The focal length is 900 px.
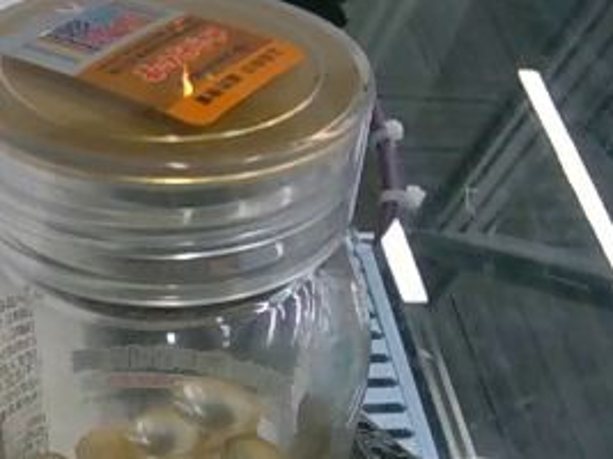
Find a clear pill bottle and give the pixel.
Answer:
[159, 409]

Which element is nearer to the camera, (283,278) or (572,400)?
(283,278)

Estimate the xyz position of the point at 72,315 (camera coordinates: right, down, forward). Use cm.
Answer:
(-2.1, 0.8, 7.7)

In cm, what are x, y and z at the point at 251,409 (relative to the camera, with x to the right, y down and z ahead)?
(-0.5, 1.7, 8.7)

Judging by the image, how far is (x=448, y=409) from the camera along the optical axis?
363mm

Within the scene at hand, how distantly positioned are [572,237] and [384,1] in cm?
16.8

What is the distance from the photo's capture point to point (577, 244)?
446 mm

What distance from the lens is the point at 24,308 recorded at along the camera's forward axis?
0.079m

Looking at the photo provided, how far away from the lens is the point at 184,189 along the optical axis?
7.0 cm

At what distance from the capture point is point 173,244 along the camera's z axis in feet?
0.237

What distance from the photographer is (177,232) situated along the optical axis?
0.235 feet

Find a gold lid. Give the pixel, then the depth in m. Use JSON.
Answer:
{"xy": [159, 74], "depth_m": 0.079}

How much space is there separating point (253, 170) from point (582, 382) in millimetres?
350

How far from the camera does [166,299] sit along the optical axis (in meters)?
0.076

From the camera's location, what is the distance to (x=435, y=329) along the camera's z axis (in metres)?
0.386

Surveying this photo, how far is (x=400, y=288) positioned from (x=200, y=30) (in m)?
0.314

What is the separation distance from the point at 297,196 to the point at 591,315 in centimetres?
36.9

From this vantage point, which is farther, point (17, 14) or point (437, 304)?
point (437, 304)
